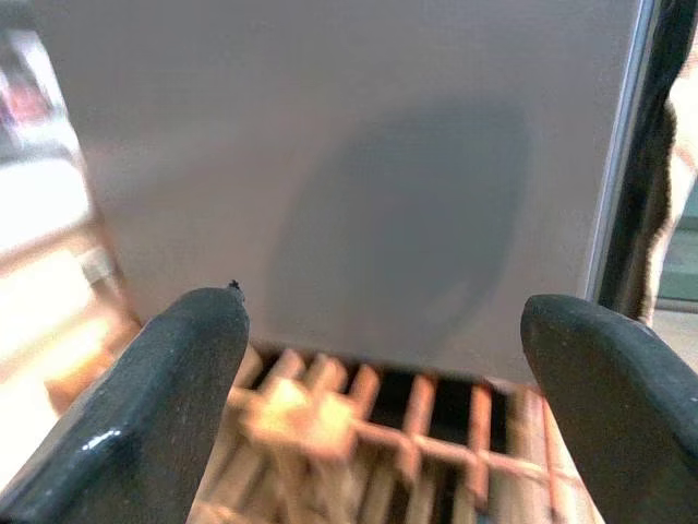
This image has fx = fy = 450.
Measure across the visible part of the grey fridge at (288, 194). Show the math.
Physical span ≈ 37.0 cm
Edge pixels: (97, 194), (601, 194)
Apparent span = 601 - 97 = 504 px
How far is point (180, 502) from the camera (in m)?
0.069
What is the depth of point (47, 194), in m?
0.372
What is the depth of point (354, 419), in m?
0.335
